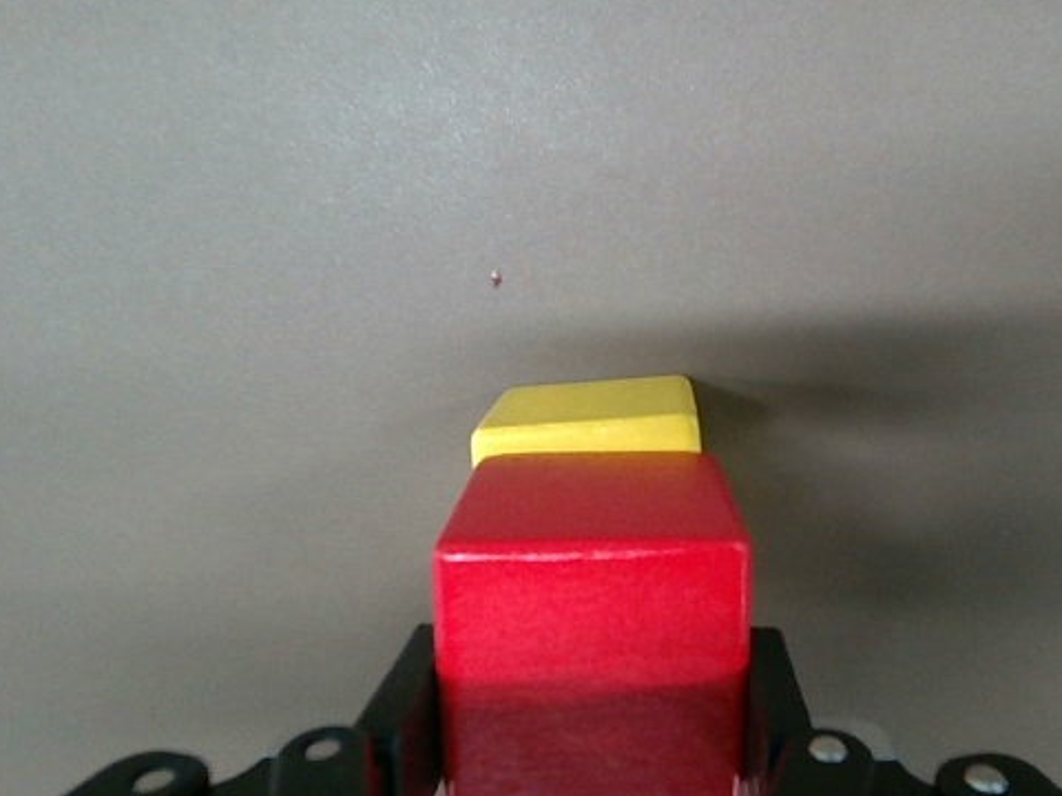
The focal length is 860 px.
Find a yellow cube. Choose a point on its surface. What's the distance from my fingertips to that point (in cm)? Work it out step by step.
Where the fingertips would meet: pixel (596, 671), depth ≈ 16.4 cm
Yellow cube: pixel (591, 421), depth ≈ 18.8 cm
Ahead = object depth − fingertip depth = 18.8 − 16.4 = 2.4 cm
Right of the fingertips ≈ -0.3 cm
Down from the fingertips ≈ -4.6 cm
Total distance = √(ahead² + right² + down²) = √(2.4² + (-0.3)² + (-4.6)²) = 5.2 cm
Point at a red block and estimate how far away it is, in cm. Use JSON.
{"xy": [591, 626], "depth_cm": 14.2}
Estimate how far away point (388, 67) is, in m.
0.214
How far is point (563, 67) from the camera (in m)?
0.214
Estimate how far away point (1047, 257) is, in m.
0.222
